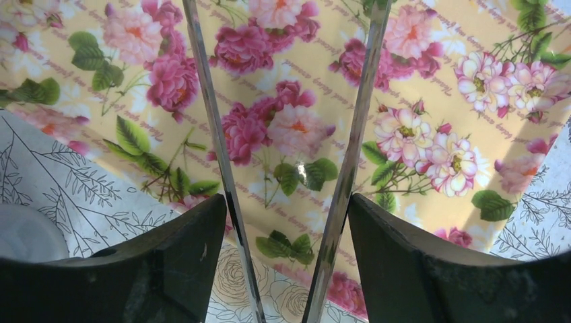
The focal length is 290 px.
(1) is the point at (108,162) more distant from the lens than the point at (412,264)
Solution: Yes
(2) Please give distance of the point at (412,264) from the yellow floral mat near (431,81). [meters] Just the number.
Solution: 0.138
(3) If you stretched a string from the point at (108,162) straight to the point at (139,194), how long would it be, in meters? Just the number.
Solution: 0.026
(4) What's the distance to the yellow floral mat near (431,81) from the camera position, in meters? Just the number.
Solution: 0.175
(5) Estimate the distance that separates the point at (202,196) and the point at (251,174). [meters] Just the number.
Solution: 0.031
(6) Range to the point at (139,194), in meters? Just the number.
Solution: 0.168
(7) The point at (532,72) is how far from the camera, in meters? Just the number.
Solution: 0.182
(8) What's the camera depth reading for the point at (254,42), in meters? Just the number.
Solution: 0.166
